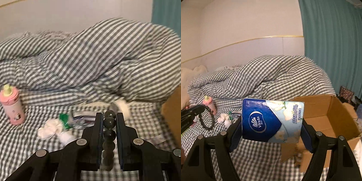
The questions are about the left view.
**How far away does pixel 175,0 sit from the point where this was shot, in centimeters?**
97.8 centimeters

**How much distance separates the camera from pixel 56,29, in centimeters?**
119.2 centimeters

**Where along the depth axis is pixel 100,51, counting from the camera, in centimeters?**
45.0 centimeters

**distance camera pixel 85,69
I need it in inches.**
19.3 inches

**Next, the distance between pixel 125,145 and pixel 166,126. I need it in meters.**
0.419 meters

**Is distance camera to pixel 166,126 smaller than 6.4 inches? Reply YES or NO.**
NO

